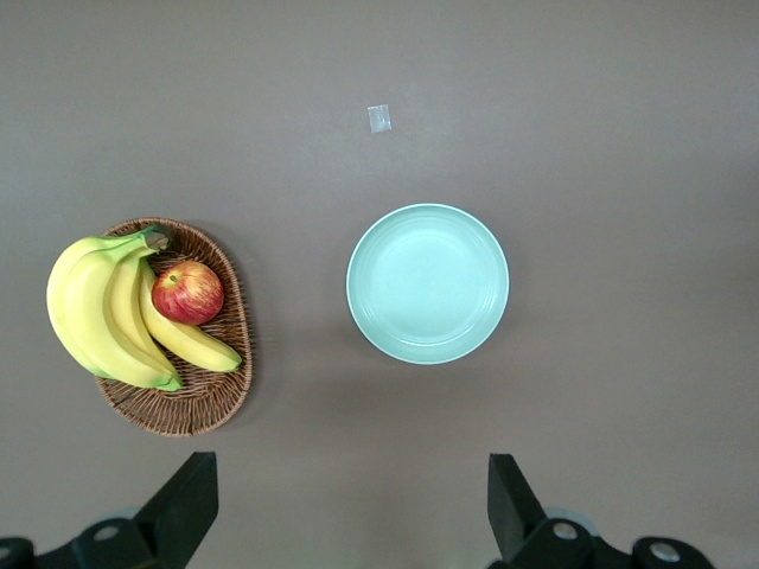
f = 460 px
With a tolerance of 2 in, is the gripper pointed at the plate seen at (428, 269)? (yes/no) No.
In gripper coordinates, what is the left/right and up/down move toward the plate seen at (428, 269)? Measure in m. Right by 0.066 m and up by 0.051 m.
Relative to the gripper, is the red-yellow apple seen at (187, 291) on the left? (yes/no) Yes.
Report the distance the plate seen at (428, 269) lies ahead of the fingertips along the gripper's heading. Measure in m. 0.417 m.
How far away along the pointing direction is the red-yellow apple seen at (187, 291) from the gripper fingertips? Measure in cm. 36.1 cm.
